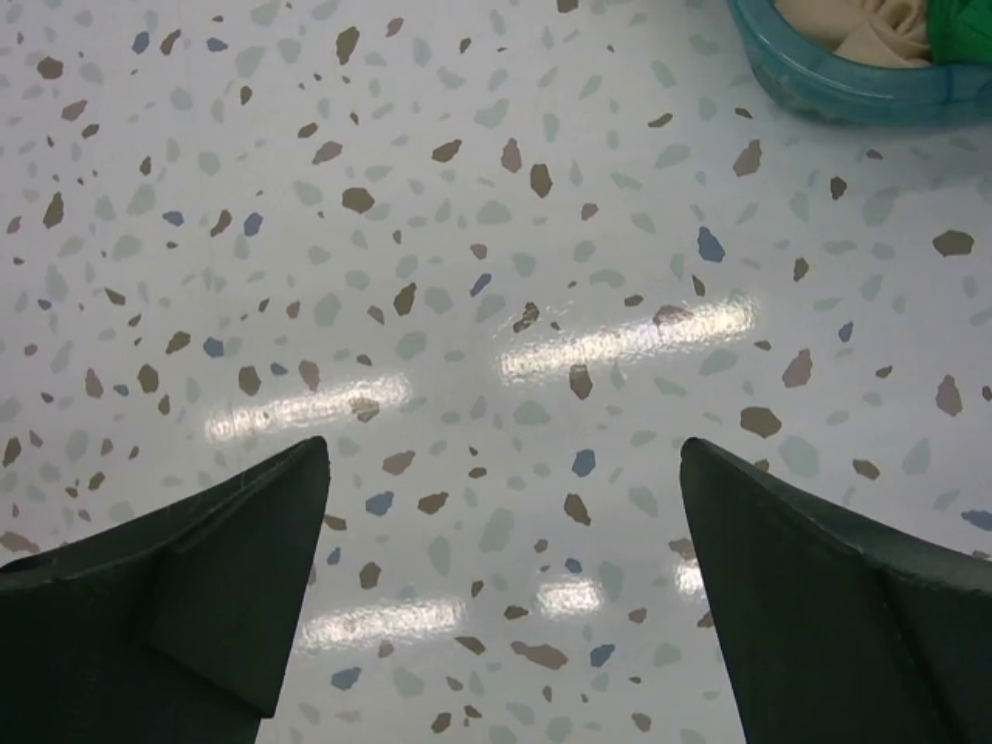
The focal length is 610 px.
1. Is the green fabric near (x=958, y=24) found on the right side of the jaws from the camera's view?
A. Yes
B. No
A
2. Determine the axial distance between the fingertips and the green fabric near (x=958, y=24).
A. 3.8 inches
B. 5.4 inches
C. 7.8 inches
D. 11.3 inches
C
